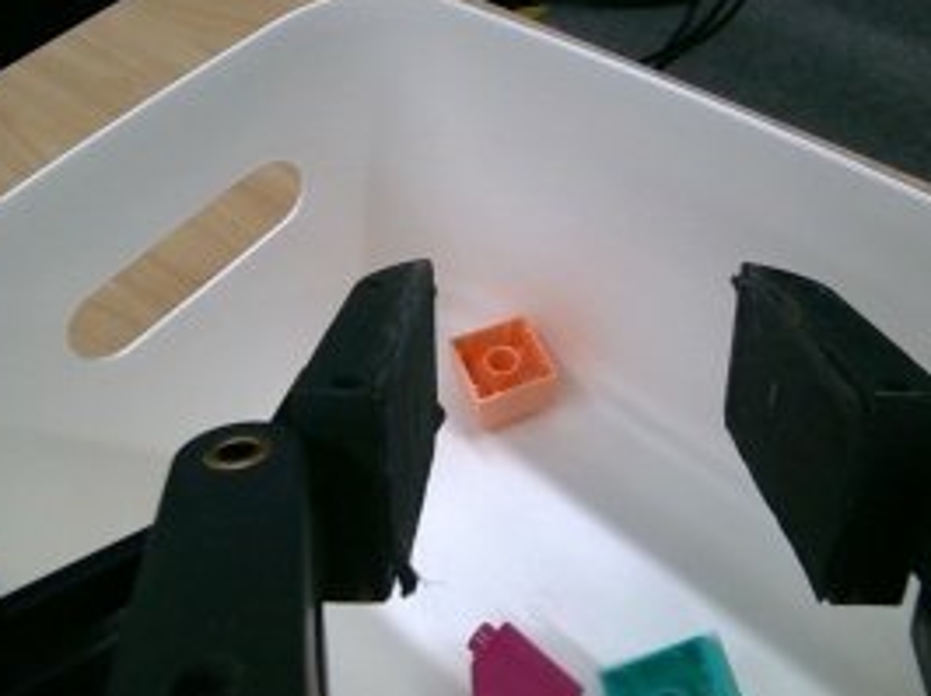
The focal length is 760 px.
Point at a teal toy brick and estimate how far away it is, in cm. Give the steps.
Position in the image: (677, 687)
Opposite edges: (600, 676), (733, 676)
Span in the image = 733 - 600 = 133 px
Real span ~ 3.9 cm
Depth = focal length * real span / span in the image = 760 * 3.9 / 133 = 22.3 cm
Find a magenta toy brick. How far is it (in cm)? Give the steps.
Position in the image: (519, 673)
Opposite edges: (470, 671), (565, 671)
Span in the image = 565 - 470 = 95 px
Real span ~ 2.7 cm
Depth = focal length * real span / span in the image = 760 * 2.7 / 95 = 21.6 cm
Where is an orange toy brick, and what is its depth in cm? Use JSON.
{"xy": [509, 365], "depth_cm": 28.9}
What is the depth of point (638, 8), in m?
1.568
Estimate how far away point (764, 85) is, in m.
1.412
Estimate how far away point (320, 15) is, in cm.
21.5
